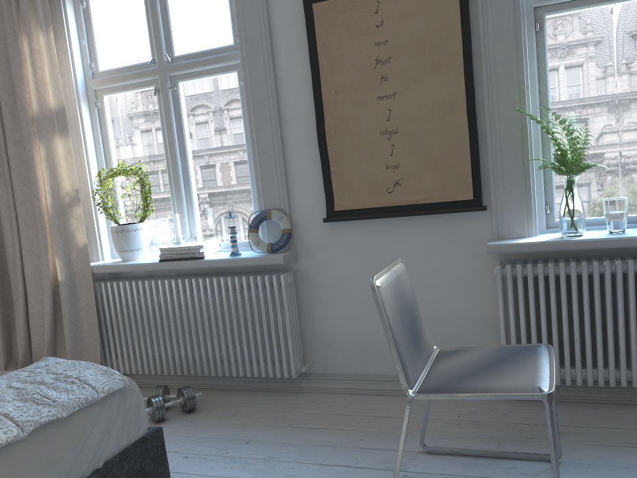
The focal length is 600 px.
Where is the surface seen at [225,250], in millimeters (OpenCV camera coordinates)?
(-516, 65, 3351)

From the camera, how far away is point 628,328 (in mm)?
2558

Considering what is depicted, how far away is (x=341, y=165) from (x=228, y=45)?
930mm

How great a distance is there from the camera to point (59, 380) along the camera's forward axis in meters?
1.83

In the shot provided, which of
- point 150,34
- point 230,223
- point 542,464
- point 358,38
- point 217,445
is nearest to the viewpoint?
point 542,464

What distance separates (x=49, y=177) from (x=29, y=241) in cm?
40

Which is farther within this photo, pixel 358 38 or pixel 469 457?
pixel 358 38

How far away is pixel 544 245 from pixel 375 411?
1.08 metres

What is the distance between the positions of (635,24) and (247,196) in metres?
2.01

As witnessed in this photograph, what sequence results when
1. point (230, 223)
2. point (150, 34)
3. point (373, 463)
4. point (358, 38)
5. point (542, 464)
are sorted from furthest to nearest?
point (150, 34), point (230, 223), point (358, 38), point (373, 463), point (542, 464)

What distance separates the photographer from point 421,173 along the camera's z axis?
9.21 ft

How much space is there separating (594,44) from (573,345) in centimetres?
133

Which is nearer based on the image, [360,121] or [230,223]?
[360,121]

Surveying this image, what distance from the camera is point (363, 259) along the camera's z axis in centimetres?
300

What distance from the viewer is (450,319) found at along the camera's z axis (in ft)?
9.47

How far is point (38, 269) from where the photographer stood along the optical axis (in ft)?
11.2

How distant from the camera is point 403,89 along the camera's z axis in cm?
278

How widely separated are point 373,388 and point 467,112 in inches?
55.7

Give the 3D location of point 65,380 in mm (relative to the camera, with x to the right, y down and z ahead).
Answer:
(-773, 433, 1825)

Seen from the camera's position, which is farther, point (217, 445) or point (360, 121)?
point (360, 121)

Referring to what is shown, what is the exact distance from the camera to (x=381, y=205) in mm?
2892

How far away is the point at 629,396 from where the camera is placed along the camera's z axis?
261 centimetres

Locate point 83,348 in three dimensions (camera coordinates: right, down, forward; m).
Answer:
(-1.35, 0.63, 3.44)
